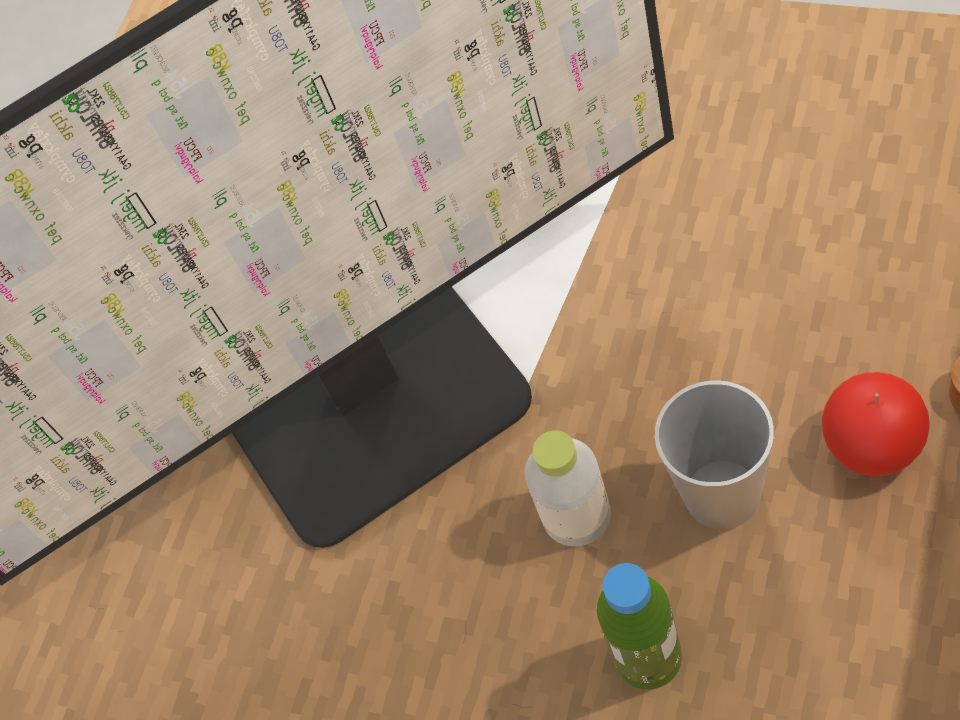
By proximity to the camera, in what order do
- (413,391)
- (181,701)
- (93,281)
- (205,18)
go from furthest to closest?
(413,391), (181,701), (93,281), (205,18)

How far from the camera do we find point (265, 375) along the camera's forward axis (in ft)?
3.74

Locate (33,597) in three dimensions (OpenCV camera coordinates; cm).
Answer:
(-35.9, 19.1, 124.0)

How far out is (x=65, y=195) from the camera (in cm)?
90.5

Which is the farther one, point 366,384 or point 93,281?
point 366,384

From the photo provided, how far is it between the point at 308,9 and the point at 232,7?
0.171 ft

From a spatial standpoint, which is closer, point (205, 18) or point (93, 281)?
point (205, 18)

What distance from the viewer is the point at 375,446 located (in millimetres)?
1234

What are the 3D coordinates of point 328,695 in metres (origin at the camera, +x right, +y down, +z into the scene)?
(-0.113, 0.250, 1.150)

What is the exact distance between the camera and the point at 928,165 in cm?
127.5

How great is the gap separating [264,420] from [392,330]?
12.9 centimetres

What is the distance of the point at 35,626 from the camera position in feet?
4.02

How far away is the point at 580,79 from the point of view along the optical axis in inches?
43.31

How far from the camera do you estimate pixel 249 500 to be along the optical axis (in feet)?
4.08

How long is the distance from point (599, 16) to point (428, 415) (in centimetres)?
35.5

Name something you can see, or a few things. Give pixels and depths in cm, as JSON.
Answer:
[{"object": "bottle", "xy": [567, 489], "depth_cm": 109.7}, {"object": "monitor", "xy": [290, 243], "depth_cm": 104.9}]

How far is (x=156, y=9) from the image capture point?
1540mm

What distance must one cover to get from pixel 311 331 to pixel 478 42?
255 mm
